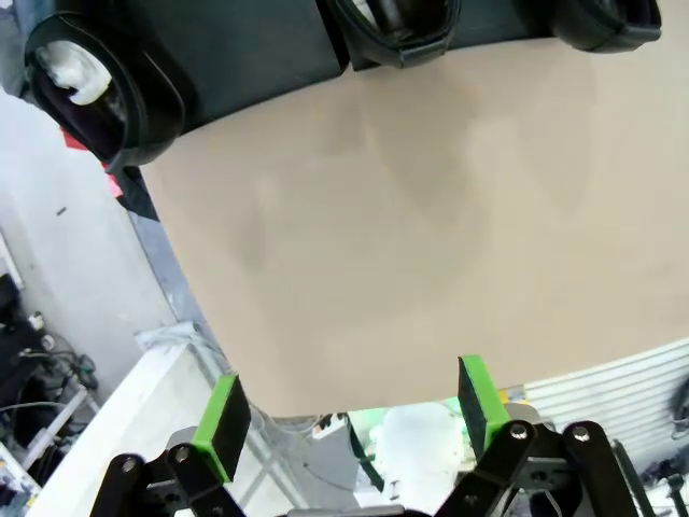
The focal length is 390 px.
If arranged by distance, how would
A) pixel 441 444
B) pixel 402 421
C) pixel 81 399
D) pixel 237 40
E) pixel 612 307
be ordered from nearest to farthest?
pixel 237 40, pixel 612 307, pixel 441 444, pixel 402 421, pixel 81 399

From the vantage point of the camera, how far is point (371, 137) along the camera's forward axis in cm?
34.2

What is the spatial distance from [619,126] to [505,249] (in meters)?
0.175

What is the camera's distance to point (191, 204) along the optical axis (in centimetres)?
39.3

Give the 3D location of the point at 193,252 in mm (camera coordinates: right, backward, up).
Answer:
(-175, -419, 13)

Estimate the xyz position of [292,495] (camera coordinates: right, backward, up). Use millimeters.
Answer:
(-325, -1978, -1340)

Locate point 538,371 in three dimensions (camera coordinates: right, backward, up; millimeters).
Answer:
(235, -433, -132)

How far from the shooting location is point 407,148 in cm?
34.2

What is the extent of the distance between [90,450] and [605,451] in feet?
5.077

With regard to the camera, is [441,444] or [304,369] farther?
[441,444]

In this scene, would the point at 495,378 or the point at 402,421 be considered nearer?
the point at 495,378

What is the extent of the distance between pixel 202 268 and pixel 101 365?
2.012 m

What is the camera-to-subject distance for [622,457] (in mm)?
549

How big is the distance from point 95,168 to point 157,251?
1.512ft

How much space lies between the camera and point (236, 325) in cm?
45.7

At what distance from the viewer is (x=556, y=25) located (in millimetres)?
183

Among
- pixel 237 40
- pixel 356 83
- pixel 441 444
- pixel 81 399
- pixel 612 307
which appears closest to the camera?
pixel 237 40

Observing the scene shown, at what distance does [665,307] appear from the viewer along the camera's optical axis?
14.64 inches

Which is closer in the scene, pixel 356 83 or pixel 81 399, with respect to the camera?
pixel 356 83

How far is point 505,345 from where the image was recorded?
16.62 inches

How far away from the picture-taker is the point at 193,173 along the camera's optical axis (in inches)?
14.84

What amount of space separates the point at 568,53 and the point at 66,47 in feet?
1.332

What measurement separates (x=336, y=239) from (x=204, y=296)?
0.180 m
